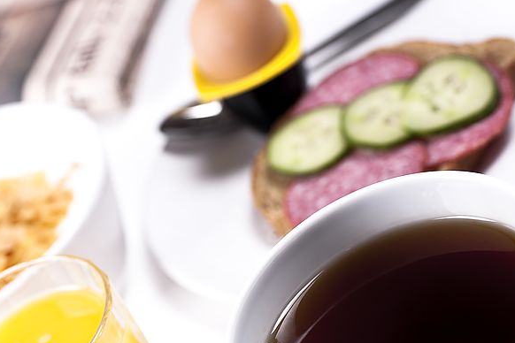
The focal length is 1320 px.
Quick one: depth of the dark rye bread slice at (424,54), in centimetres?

In this image, the depth of the dark rye bread slice at (424,54) is roughly 58.4 cm.

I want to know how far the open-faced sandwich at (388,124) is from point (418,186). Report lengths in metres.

The open-faced sandwich at (388,124) and point (418,186) sit about 0.155 m from each other.

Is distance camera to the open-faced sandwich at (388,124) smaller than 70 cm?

yes

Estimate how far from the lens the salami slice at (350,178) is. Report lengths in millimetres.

The salami slice at (350,178) lies at roughly 550 mm from the camera.

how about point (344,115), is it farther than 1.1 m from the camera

no

